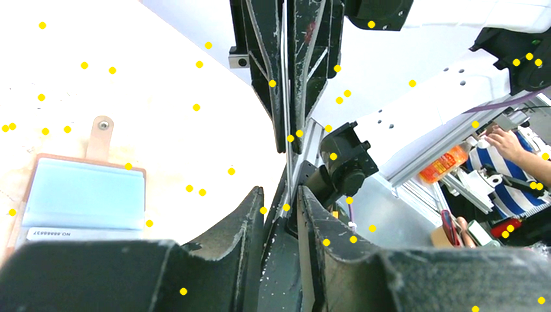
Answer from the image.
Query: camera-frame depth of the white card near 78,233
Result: 0.248 metres
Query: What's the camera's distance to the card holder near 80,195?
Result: 0.268 metres
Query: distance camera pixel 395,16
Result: 0.250 metres
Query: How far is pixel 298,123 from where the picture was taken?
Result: 0.140 metres
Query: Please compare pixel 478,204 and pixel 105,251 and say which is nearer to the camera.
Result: Pixel 105,251
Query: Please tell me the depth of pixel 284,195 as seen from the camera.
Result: 0.476 metres
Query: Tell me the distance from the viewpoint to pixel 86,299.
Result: 0.029 metres
